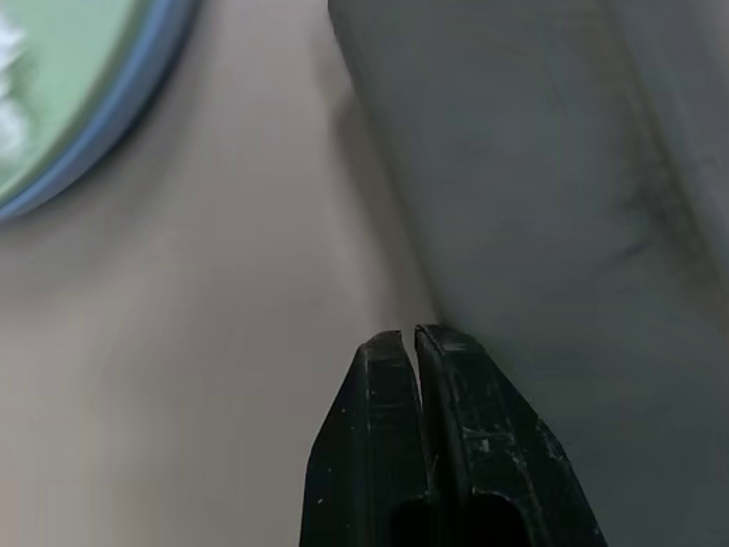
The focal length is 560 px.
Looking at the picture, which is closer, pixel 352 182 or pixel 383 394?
pixel 383 394

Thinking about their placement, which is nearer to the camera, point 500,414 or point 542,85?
point 500,414

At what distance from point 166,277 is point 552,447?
112mm

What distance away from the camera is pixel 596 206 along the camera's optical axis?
3.79 inches

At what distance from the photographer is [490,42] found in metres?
0.098

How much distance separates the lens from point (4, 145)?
0.151 meters

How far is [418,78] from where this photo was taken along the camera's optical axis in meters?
0.105

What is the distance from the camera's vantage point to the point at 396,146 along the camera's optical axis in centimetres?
11.5

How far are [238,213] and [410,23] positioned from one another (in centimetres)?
6.3

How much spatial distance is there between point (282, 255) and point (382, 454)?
0.076m

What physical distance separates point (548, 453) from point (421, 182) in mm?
58

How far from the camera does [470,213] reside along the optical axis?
0.103 m

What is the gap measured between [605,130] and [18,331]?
171 millimetres

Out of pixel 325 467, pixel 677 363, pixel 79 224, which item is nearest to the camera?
pixel 325 467

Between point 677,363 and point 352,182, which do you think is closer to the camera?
point 677,363

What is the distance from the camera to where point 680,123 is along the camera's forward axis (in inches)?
3.63

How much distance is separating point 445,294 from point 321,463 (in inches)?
1.89

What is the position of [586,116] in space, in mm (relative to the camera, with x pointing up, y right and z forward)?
(27, 38, 96)

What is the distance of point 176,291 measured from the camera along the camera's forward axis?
0.147 meters

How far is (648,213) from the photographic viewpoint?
94 millimetres

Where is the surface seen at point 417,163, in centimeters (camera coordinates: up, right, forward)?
(2.1, 1.0, 10.9)

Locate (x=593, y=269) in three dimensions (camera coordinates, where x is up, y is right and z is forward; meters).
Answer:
(0.001, 0.039, 0.096)

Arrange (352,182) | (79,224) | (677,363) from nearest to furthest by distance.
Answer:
(677,363) < (352,182) < (79,224)
